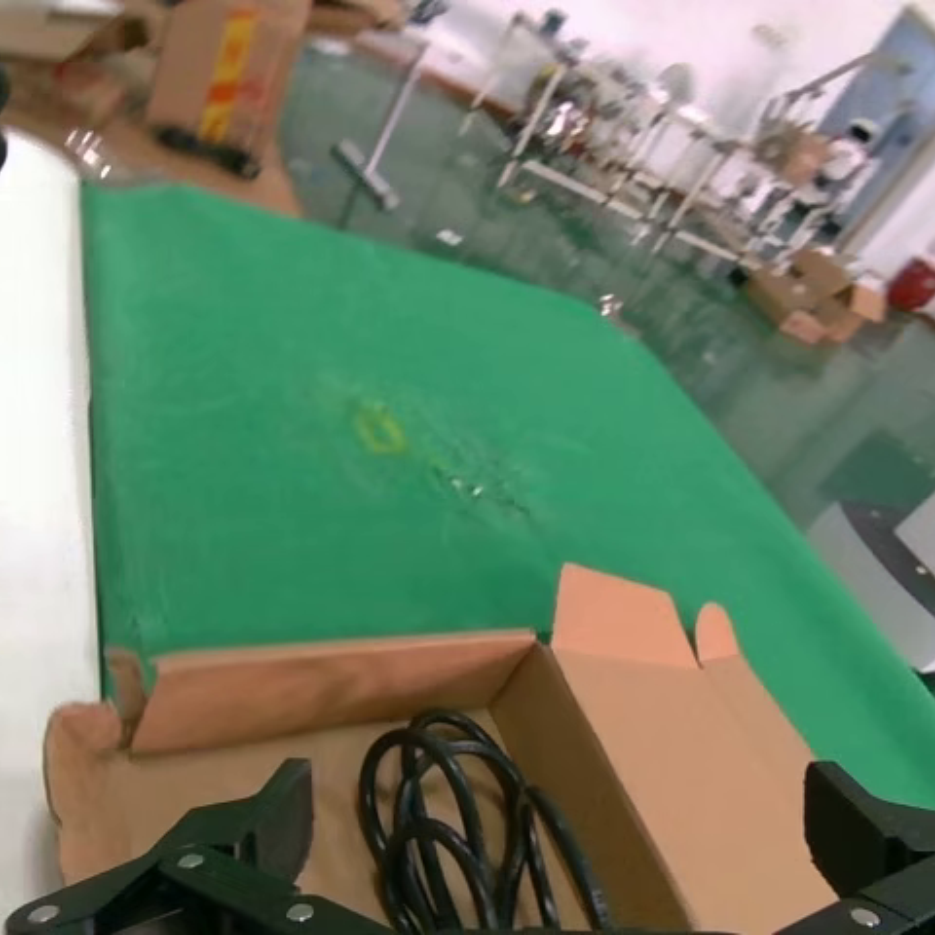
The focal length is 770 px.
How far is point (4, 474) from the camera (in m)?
0.354
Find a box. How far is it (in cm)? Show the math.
Pixel: (228, 49)
Opposite edges: (163, 45), (287, 79)
Apparent span = sqrt((287 - 163)^2 + (79 - 45)^2) = 129 px
Real span: about 25.1 cm
Depth = focal length * real span / apparent span = 770 * 25.1 / 129 = 149.8 cm
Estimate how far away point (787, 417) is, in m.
3.535
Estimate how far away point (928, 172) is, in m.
5.644
